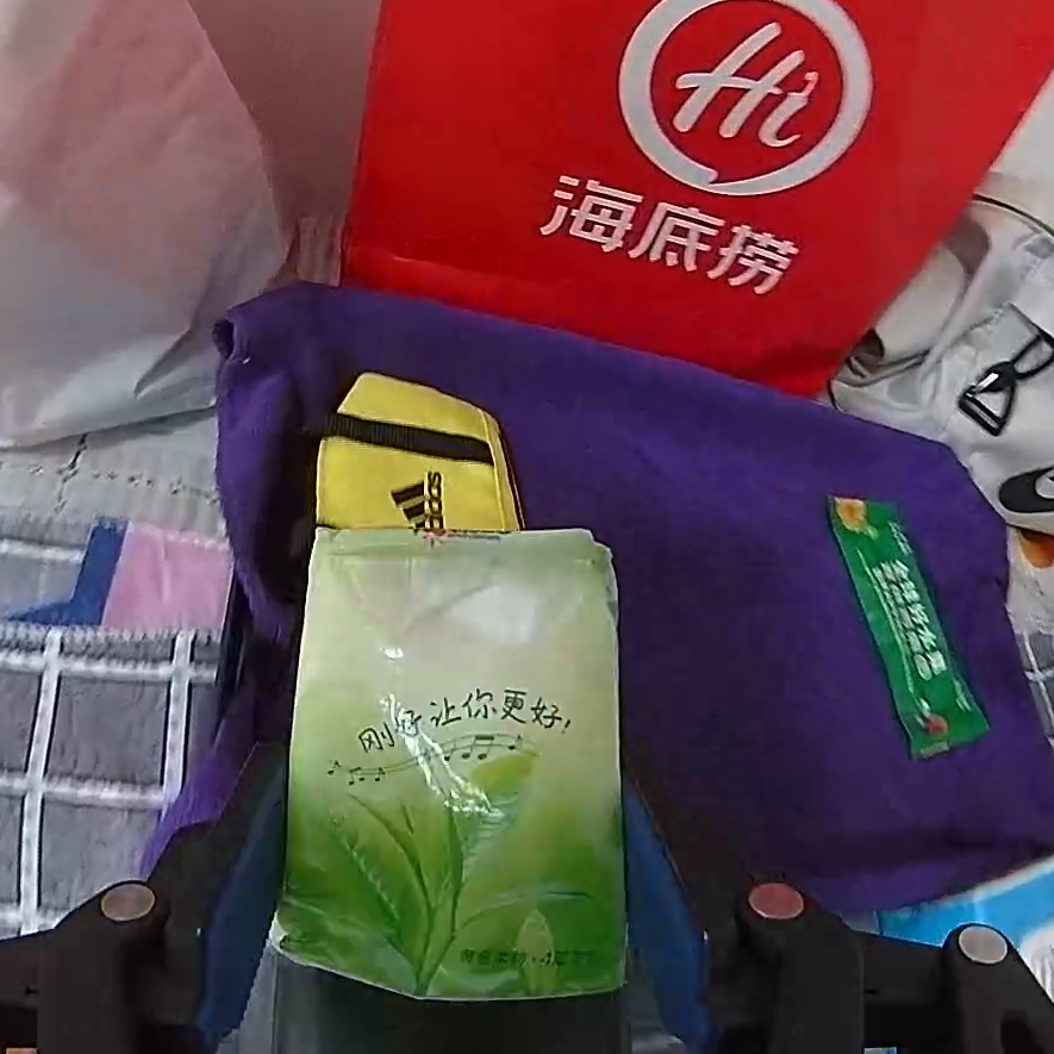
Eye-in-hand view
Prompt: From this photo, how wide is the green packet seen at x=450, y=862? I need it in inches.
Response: I'd say 1.9 in.

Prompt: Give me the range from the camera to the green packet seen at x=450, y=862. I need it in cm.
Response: Close to 9.8 cm.

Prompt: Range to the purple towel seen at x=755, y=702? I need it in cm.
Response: I'd say 25.0 cm.

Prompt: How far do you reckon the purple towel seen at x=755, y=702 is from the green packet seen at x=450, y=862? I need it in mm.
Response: ~189 mm

